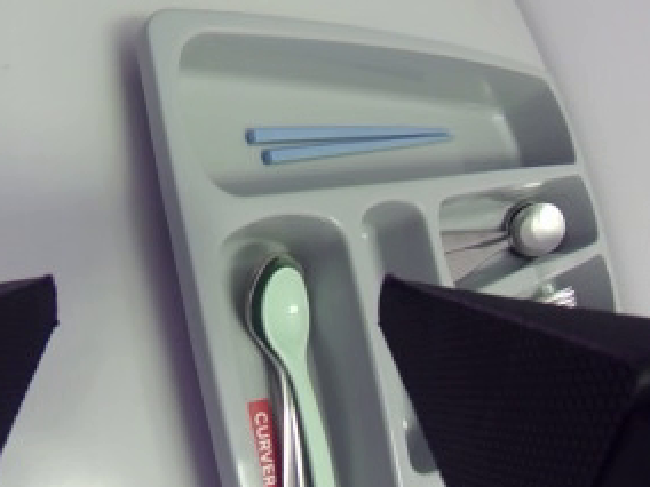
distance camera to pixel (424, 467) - 221 mm
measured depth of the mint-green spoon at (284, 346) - 213 mm
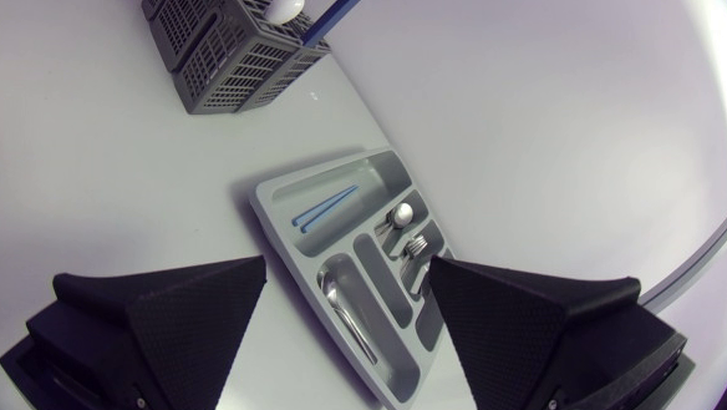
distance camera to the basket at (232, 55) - 198 mm
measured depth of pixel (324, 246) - 291 mm
